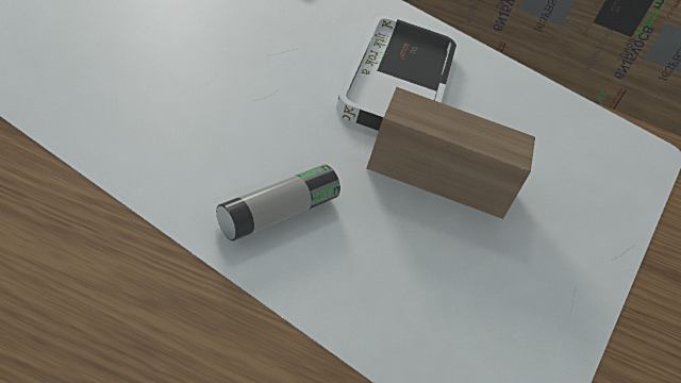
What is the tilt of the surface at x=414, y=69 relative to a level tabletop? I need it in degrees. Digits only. 0
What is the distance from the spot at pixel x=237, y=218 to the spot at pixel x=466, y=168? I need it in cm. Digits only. 14
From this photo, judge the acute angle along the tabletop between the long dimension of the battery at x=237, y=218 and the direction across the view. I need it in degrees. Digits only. 37
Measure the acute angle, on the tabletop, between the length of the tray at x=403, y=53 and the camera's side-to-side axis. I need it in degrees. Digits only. 75
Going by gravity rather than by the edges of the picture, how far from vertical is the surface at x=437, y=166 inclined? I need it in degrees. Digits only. 0
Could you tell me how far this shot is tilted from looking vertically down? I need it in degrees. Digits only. 45
